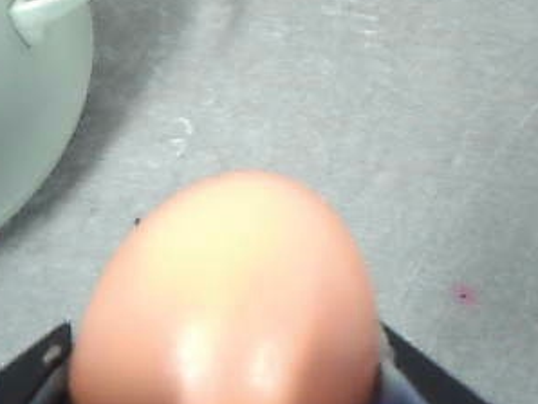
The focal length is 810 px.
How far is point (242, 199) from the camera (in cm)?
11.3
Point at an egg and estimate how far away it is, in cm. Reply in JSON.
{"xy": [224, 368], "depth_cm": 9.4}
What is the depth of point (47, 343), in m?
0.118
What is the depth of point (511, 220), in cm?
38.9
